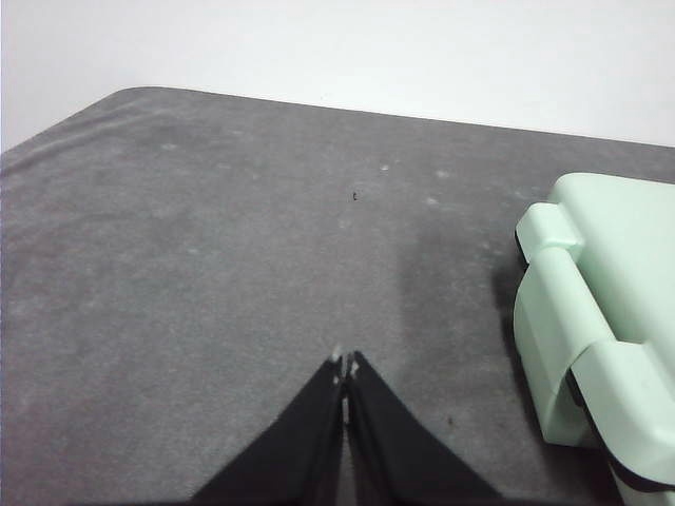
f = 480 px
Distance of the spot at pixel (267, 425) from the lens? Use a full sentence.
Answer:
The distance from the camera to the spot at pixel (267, 425) is 240 mm.
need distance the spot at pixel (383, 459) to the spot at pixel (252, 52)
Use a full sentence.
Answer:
The distance from the spot at pixel (383, 459) to the spot at pixel (252, 52) is 674 mm.
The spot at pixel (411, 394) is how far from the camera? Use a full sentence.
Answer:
Relative to the camera, the spot at pixel (411, 394) sits at a depth of 264 mm.
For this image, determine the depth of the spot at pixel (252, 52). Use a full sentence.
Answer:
The spot at pixel (252, 52) has a depth from the camera of 659 mm.
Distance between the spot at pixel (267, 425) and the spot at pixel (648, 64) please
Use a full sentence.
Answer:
distance from the spot at pixel (267, 425) to the spot at pixel (648, 64) is roughly 670 mm
